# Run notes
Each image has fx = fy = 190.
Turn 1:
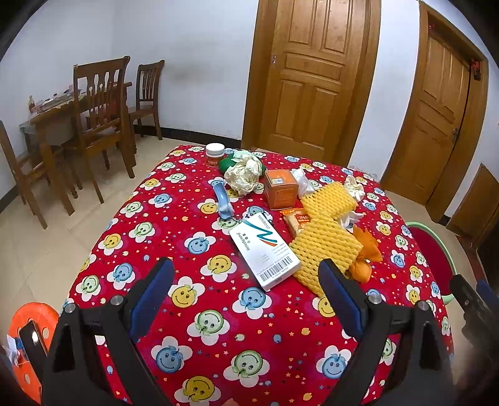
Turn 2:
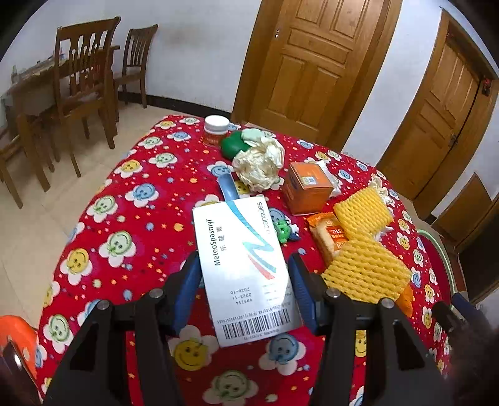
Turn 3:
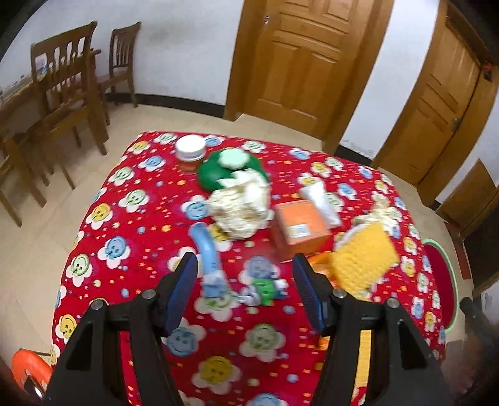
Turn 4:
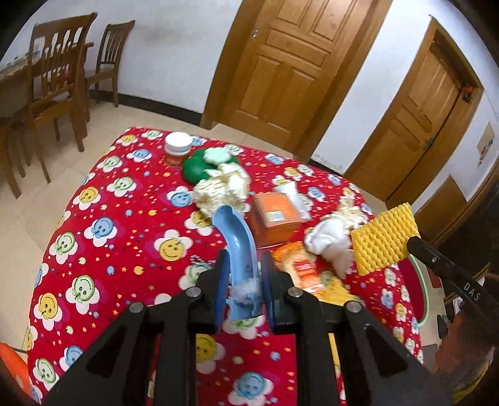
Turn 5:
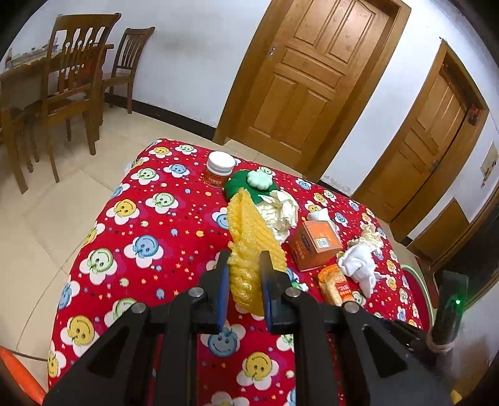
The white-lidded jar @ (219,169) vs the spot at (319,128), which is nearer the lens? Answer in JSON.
{"answer": "white-lidded jar @ (219,169)"}
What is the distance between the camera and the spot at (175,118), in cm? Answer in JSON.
{"answer_cm": 154.0}
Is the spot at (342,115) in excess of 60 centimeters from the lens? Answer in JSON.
{"answer": true}
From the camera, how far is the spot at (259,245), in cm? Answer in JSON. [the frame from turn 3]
{"answer_cm": 20.8}
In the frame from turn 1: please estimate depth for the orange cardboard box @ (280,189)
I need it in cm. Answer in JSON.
{"answer_cm": 28.3}
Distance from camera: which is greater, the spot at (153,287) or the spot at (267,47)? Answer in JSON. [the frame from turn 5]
{"answer": "spot at (267,47)"}
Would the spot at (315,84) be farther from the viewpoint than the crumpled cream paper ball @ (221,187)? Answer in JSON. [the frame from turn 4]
{"answer": true}
